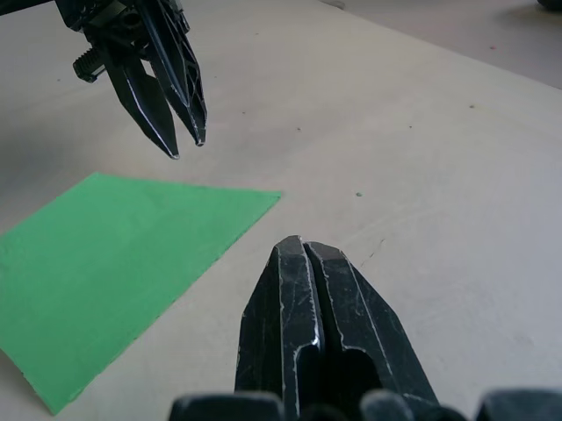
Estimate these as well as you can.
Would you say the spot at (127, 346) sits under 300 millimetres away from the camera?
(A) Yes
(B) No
(A) Yes
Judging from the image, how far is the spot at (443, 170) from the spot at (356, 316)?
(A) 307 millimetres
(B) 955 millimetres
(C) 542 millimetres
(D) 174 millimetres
(D) 174 millimetres
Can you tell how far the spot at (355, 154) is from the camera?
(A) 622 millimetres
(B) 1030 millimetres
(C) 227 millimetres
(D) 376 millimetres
(C) 227 millimetres
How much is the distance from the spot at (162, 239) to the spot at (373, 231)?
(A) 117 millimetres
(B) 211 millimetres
(A) 117 millimetres
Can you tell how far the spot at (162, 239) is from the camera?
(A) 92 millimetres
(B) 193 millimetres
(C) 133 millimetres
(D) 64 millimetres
(B) 193 millimetres
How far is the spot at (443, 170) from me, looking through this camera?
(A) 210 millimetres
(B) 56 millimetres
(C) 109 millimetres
(A) 210 millimetres
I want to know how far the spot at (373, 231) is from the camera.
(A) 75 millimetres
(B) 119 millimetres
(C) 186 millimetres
(C) 186 millimetres
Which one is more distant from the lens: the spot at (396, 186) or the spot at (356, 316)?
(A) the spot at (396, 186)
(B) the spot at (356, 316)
(A) the spot at (396, 186)
